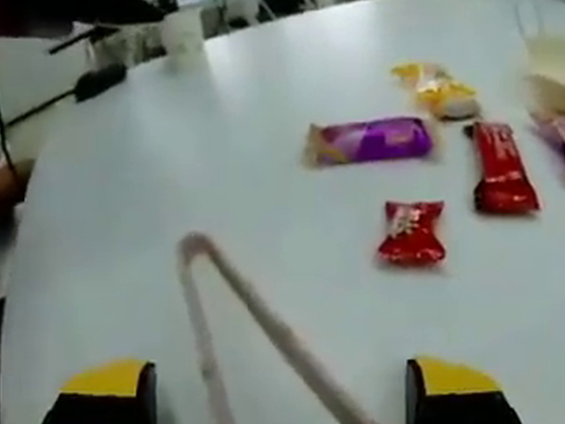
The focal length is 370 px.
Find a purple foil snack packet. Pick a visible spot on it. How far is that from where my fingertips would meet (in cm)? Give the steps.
Where the fingertips would meet: at (313, 342), depth ~ 12.8 cm
Purple foil snack packet: at (393, 138), depth ~ 22.2 cm
Ahead = object depth - fingertip depth = 22.2 - 12.8 = 9.4 cm
Right of the fingertips ~ 5.7 cm
Down from the fingertips ~ -8.9 cm
Total distance = sqrt(ahead**2 + right**2 + down**2) = sqrt(9.4**2 + 5.7**2 + (-8.9)**2) = 14.1 cm
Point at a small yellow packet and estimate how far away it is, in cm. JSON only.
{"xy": [452, 100], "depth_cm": 25.7}
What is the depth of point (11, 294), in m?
0.185
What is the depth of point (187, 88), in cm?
43.0
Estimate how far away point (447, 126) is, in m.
0.248
